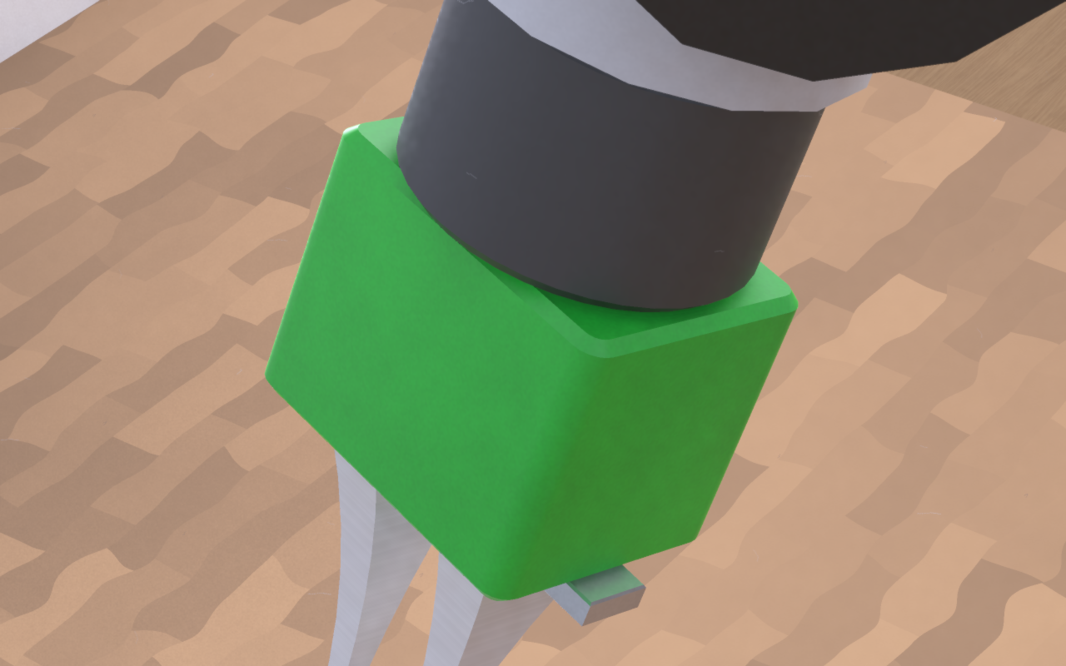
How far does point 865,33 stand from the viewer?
18.60 inches

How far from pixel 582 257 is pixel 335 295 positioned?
0.064 m

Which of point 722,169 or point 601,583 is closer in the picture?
point 722,169

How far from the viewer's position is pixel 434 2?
1.430 metres

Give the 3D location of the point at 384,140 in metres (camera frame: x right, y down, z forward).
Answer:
(-0.028, -0.036, 0.551)

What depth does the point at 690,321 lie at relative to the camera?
53.2 centimetres

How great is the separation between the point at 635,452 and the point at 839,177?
764 millimetres

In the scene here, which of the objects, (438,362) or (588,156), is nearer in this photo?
(588,156)

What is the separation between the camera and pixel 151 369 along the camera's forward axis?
120.9cm

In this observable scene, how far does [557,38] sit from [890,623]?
1.986 feet

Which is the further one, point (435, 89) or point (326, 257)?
point (326, 257)

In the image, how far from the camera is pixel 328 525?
1125mm

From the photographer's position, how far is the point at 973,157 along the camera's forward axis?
1300mm

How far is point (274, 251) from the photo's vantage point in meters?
1.271

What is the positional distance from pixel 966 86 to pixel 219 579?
78.40 inches

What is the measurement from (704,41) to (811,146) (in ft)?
2.796

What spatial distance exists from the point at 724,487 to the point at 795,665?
0.101m

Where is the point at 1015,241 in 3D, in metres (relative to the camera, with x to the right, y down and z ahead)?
(0.204, -0.039, 1.248)

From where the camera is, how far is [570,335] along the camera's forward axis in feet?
1.697

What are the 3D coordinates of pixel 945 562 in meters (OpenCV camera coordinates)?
(0.152, 0.085, 1.090)

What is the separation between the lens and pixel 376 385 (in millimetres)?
555
